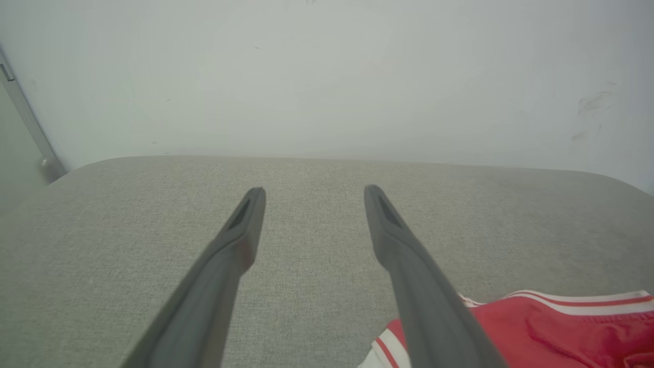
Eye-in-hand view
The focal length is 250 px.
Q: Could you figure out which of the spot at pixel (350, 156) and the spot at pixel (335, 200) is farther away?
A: The spot at pixel (350, 156).
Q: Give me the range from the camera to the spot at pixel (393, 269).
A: 7.5 cm.
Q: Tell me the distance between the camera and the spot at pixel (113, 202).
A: 32.0 cm.
